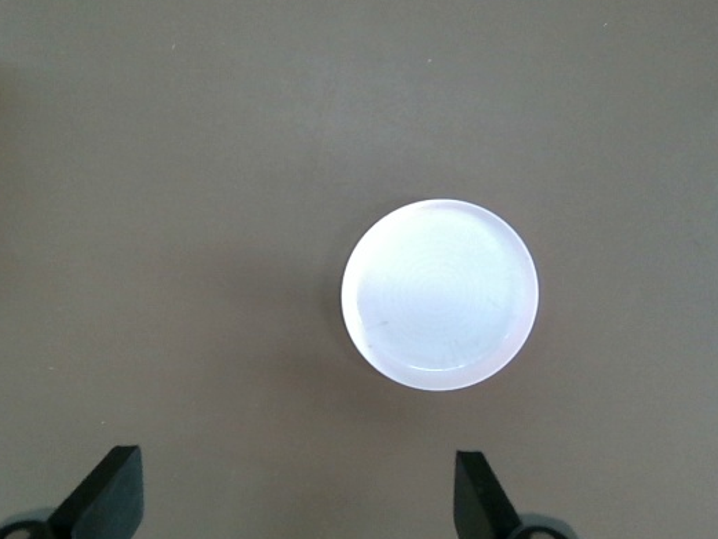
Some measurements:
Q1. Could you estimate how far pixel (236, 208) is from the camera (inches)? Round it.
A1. The camera is 20 in from pixel (236, 208).

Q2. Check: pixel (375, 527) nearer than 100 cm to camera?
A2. Yep

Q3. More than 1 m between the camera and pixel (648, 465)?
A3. Nope

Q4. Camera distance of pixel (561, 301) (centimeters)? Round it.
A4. Looks like 53 cm.

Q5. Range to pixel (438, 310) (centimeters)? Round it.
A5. Depth: 53 cm.

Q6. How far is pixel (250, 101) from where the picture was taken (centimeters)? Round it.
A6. Looks like 50 cm.

